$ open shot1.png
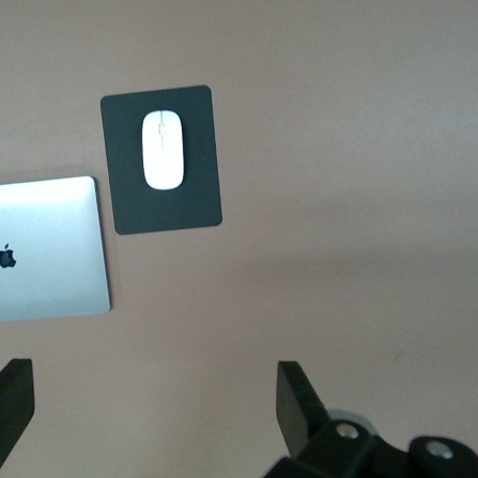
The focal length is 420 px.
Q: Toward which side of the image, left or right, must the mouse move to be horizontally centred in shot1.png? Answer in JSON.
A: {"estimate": "right"}
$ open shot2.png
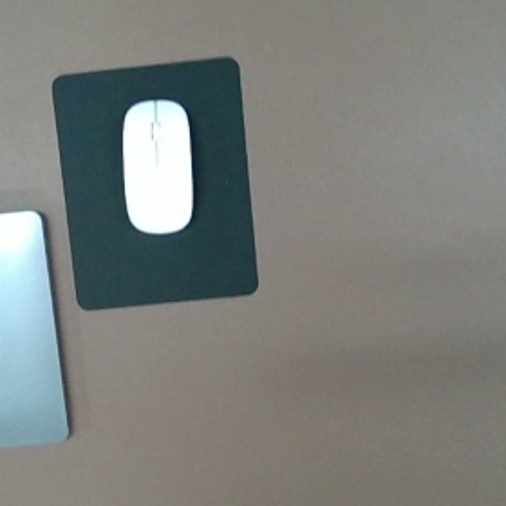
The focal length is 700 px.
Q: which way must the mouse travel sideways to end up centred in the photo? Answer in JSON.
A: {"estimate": "right"}
